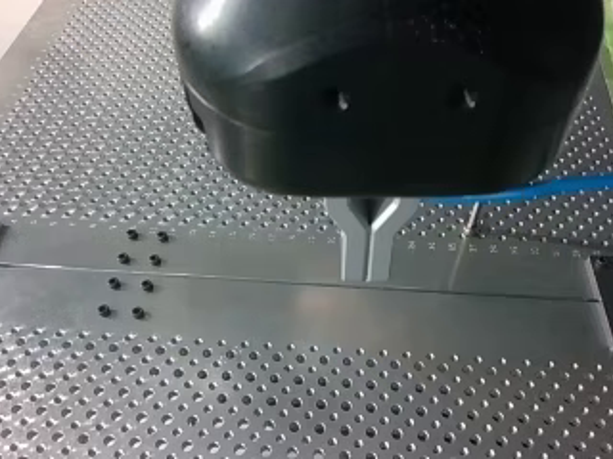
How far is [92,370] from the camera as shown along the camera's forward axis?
1.589 feet

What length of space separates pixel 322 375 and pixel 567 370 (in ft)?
0.676

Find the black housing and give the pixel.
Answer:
[387,87]

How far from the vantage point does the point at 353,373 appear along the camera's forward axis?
0.481 meters

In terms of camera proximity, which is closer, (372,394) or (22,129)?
(372,394)

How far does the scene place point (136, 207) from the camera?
0.608 m

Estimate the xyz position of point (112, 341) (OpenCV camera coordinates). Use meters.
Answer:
(-0.167, 0.096, 0.503)

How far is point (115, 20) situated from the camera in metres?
0.851

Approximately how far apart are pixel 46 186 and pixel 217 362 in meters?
0.290

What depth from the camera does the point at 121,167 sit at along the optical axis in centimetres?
64.8

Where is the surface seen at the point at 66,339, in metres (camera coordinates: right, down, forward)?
(-0.206, 0.095, 0.504)

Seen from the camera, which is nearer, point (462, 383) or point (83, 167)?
point (462, 383)

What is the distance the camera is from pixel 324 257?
0.564 meters

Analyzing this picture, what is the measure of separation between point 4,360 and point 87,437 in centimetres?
10.5

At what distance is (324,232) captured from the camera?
58.5 centimetres

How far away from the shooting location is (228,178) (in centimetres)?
63.7

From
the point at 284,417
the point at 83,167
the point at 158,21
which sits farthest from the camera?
the point at 158,21

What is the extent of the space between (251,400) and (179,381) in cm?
6.3
